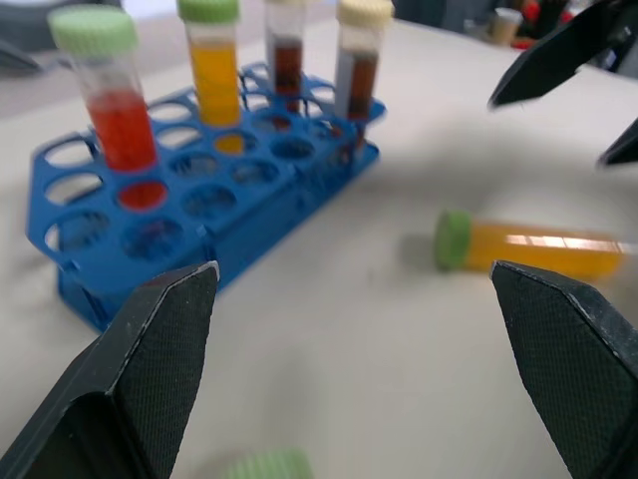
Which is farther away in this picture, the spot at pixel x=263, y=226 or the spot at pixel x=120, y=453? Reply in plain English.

The spot at pixel x=263, y=226 is farther.

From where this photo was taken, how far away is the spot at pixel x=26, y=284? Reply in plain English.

Close to 20.7 centimeters.

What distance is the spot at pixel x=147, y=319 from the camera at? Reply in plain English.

About 6.6 centimeters.

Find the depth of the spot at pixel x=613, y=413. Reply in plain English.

I'd say 6.0 centimeters.

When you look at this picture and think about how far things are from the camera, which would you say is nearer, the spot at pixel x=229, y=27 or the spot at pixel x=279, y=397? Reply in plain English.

The spot at pixel x=279, y=397.

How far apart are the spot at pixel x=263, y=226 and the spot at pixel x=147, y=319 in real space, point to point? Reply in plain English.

16.8 centimeters

